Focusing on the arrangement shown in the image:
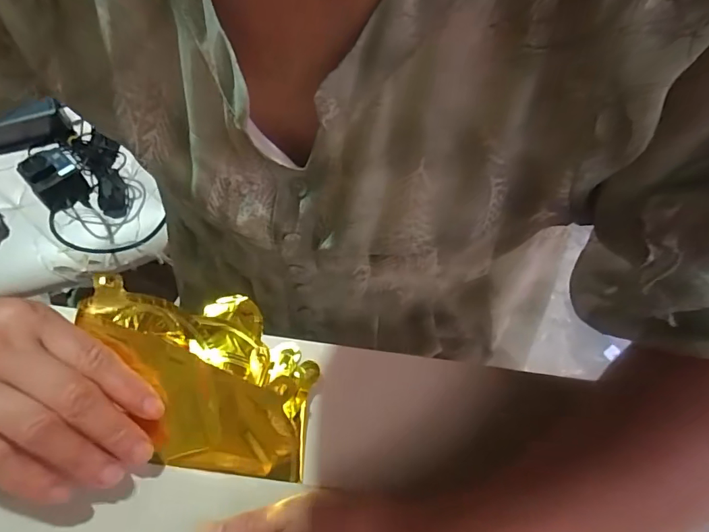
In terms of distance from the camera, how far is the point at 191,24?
0.703 feet

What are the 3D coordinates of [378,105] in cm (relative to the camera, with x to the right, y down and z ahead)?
(1.1, -7.8, 21.6)

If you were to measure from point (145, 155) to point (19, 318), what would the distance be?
117 mm

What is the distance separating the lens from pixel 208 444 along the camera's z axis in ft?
0.786

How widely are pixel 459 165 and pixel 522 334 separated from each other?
32.8 cm

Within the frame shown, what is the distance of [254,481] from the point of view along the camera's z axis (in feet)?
0.809

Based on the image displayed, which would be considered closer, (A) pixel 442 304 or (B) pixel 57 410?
(B) pixel 57 410

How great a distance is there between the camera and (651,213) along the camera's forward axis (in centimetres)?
21.7

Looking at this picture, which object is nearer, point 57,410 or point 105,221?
point 57,410

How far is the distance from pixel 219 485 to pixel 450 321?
0.214 meters

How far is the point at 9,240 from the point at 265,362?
2.043ft

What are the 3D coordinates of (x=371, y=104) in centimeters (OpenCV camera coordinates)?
(0.8, -7.9, 21.6)

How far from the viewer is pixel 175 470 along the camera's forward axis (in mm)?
241

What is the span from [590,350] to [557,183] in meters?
1.127

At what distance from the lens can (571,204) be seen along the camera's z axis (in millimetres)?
241

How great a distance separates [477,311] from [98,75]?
0.998 ft

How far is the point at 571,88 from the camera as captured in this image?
0.640ft

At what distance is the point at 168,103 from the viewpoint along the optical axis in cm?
25.2

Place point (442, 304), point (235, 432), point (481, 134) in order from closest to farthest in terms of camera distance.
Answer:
point (481, 134) → point (235, 432) → point (442, 304)

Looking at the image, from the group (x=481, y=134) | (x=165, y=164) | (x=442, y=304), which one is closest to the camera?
(x=481, y=134)

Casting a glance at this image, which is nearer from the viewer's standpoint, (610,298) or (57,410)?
(57,410)

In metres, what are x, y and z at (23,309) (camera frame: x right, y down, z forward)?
(-0.164, 0.022, 0.208)

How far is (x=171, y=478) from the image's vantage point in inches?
9.43
